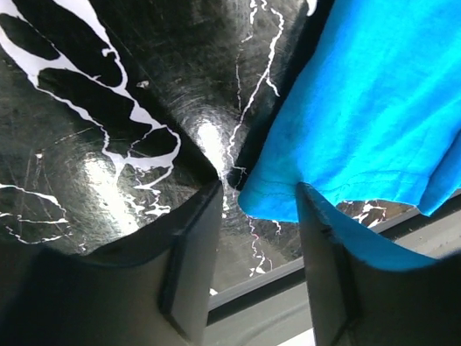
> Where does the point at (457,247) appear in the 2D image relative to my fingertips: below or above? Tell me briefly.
The point at (457,247) appears below the fingertips in the 2D image.
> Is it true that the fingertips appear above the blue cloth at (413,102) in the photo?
No.
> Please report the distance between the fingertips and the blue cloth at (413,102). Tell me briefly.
About 0.079 m straight-line.
